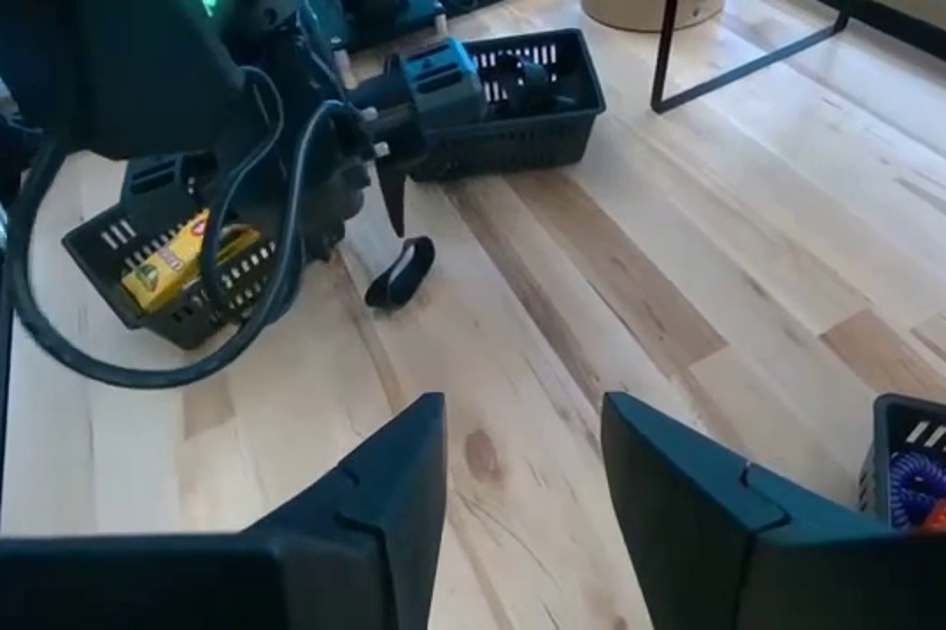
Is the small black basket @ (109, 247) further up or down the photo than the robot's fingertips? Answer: Up.
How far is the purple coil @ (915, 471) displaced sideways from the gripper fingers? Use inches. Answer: 6.8 inches to the right.
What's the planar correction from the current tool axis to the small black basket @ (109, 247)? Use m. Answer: 0.247 meters to the left, 0.030 meters down.
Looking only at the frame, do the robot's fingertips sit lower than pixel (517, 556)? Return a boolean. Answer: False.
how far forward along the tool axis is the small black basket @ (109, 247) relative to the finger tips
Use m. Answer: Approximately 0.252 meters.
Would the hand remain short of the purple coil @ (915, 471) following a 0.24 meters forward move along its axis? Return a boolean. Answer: False
